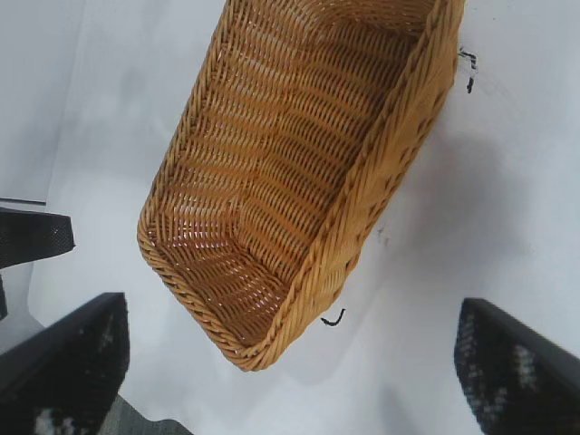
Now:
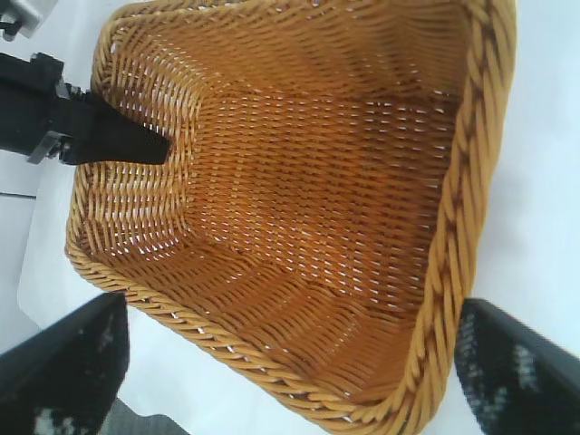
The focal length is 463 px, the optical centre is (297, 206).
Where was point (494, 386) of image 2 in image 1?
on the gripper
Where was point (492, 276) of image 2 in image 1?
[503, 279]
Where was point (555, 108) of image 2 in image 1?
[564, 109]
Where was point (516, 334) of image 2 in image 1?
on the gripper
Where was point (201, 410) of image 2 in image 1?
[212, 415]
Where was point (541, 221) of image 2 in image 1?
[552, 223]
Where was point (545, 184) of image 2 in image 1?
[555, 186]
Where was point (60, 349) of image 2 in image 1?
on the gripper
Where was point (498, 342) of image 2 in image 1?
on the gripper
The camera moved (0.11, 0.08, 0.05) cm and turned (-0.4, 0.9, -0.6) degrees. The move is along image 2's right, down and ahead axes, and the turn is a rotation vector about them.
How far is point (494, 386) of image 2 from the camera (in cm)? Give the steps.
Match in image 1: it moves with the camera, so can't triangulate
Estimated depth ~ 10.3 cm
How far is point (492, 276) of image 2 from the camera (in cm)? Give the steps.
Match in image 1: (503, 279)
Lens distortion: small
Without the rotation = (503, 279) rotated by (0.4, -0.9, 0.6) degrees = (493, 277)
Disparity in x = 493 - 492 = 1 px, too small to triangulate
Estimated depth ~ 30.1 cm
